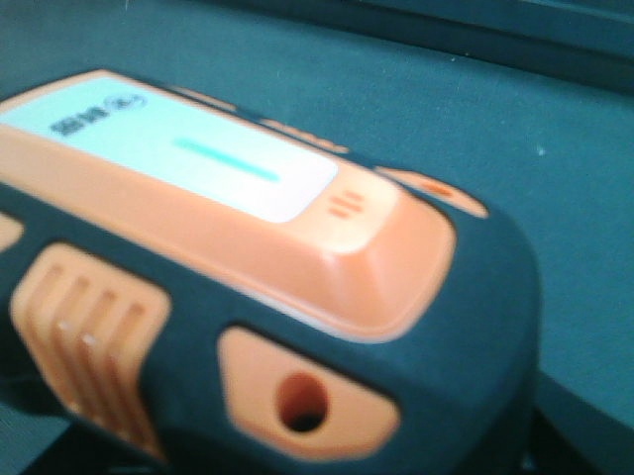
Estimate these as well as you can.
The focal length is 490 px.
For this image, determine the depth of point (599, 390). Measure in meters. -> Roughly 0.317 m from the viewpoint.
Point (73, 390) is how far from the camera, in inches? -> 2.4 in, roughly.
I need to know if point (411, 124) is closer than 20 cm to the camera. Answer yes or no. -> No
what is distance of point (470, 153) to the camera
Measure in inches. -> 19.1 in or so.
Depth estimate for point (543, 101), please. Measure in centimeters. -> Roughly 58.0 cm.
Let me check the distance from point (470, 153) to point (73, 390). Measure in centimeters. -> They're about 46.7 cm apart.
